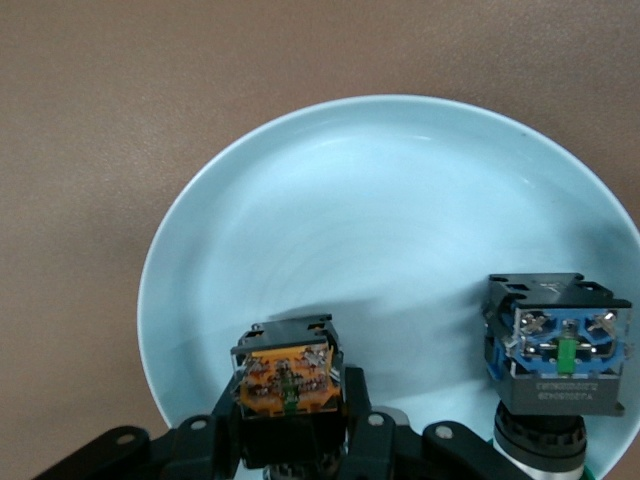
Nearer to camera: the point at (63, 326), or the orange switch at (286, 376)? Looks like the orange switch at (286, 376).
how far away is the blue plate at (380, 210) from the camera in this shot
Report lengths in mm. Its depth is about 139 millimetres.
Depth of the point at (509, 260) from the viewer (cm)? 13.7 centimetres from the camera.
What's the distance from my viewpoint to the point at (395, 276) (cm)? 14.6 centimetres from the camera.
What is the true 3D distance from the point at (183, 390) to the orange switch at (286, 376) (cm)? Roughly 5.8 centimetres in a straight line.
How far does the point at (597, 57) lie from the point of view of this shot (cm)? Approximately 12.0 centimetres.
